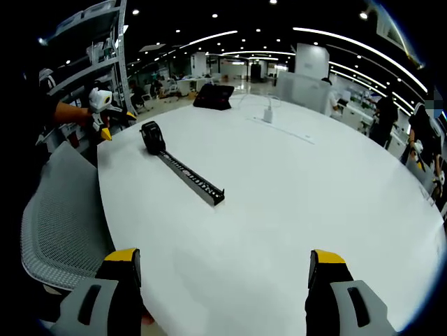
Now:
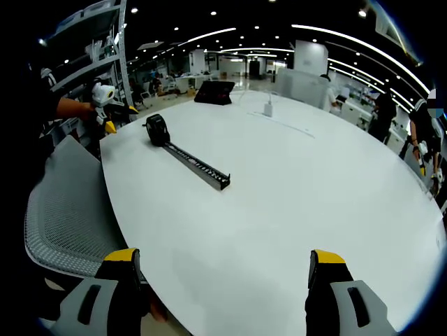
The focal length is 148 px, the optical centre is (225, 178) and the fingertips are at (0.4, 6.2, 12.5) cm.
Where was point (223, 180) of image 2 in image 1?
[217, 195]
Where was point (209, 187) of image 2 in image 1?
[203, 203]
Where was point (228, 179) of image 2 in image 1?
[222, 194]
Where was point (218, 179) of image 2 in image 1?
[212, 194]
